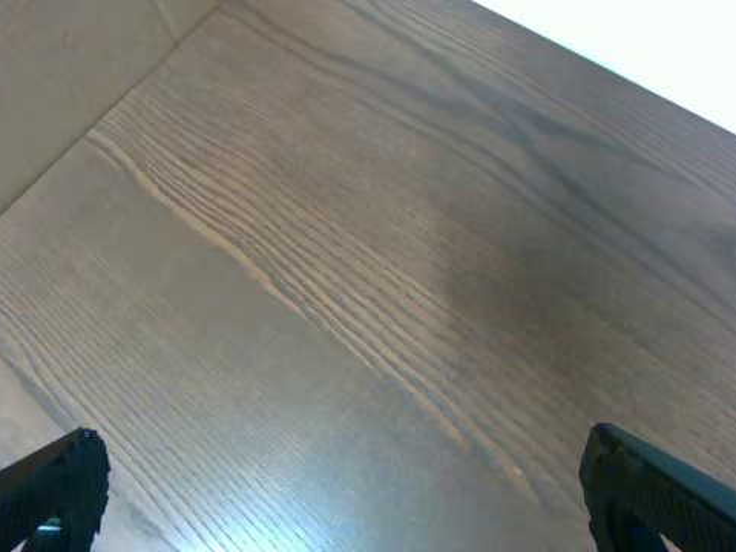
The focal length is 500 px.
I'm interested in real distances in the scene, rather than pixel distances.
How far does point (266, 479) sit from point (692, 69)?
0.485m

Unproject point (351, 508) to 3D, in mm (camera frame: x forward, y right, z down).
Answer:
(359, -12, 168)

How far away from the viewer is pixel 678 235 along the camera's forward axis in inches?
16.51

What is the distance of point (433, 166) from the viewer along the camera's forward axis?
44.9 centimetres

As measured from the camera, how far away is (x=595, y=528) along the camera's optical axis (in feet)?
0.292

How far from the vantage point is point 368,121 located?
1.531ft

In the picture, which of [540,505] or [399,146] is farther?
[399,146]

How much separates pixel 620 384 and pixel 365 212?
24.0 centimetres

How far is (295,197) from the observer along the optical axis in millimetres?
443

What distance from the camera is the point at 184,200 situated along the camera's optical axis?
44.6cm

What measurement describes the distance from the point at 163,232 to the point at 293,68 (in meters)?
0.207

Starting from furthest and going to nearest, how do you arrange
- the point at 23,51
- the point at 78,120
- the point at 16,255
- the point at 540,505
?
the point at 78,120 → the point at 16,255 → the point at 23,51 → the point at 540,505

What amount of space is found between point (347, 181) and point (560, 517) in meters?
0.310

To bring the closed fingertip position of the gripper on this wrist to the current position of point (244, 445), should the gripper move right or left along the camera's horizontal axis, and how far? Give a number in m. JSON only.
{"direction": "left", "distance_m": 0.087}

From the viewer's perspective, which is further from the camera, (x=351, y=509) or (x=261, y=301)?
(x=261, y=301)

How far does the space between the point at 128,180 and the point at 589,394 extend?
437 mm

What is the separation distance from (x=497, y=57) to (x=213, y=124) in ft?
0.919

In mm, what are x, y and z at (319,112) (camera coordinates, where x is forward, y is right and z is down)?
(472, -47, -156)

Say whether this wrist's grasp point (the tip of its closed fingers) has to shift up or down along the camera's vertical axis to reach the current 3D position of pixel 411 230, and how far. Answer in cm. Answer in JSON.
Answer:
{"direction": "up", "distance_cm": 7.2}

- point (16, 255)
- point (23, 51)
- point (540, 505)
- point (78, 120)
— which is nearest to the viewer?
point (540, 505)

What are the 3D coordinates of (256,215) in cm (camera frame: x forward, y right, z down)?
(43.9, -10.0, -5.4)

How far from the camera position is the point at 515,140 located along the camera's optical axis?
45.4cm

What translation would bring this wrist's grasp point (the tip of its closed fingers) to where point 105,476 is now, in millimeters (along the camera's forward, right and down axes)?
(1, -45, 6)

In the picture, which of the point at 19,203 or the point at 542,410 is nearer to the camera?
the point at 542,410

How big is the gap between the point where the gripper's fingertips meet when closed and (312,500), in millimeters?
299

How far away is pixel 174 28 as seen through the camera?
0.492 m

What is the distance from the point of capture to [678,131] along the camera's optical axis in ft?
1.477
